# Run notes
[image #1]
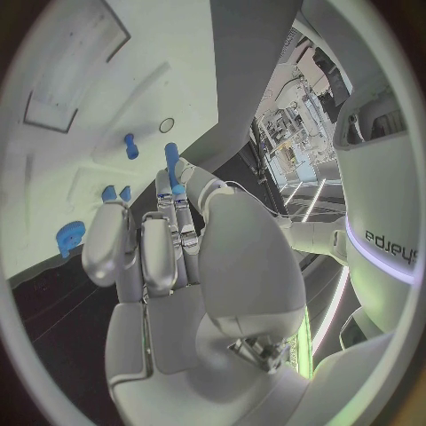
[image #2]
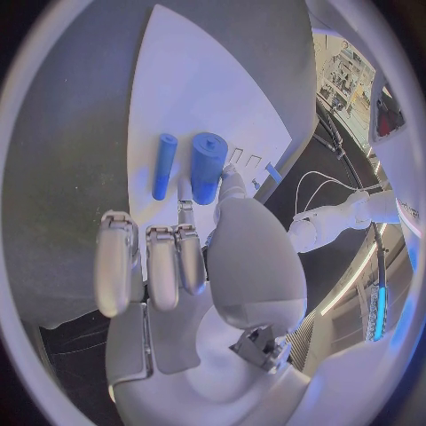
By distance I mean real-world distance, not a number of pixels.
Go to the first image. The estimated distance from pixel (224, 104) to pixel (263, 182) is 56.7 cm.
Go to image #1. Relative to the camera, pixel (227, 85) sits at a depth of 14.3 cm.
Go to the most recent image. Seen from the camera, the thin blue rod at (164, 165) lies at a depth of 9.0 cm.
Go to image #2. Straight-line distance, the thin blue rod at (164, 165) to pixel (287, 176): 80.4 cm.
